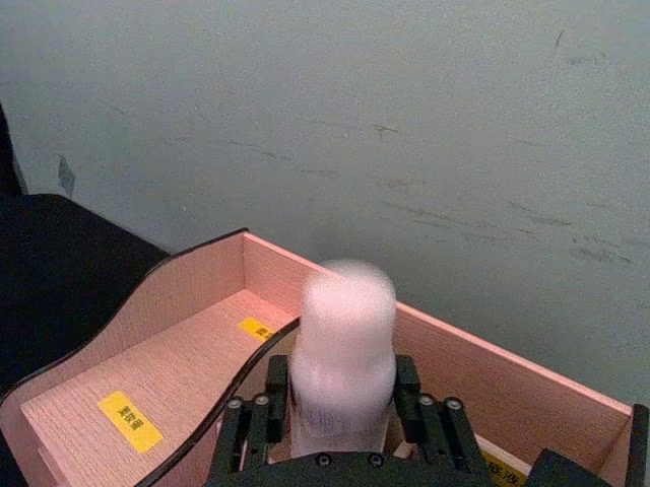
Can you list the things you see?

White bottle, black gripper, wooden compartments, yellow labels, grey wall

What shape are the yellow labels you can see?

The yellow labels are rectangular.

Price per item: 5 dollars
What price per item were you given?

5 dollars

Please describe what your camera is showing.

A black gripper is around a white bottle above a light wooden organizer with yellow labels, in front of a scuffed grey wall.

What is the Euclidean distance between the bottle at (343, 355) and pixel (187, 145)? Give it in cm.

40.2

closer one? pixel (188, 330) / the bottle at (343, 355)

bottle at (343, 355)

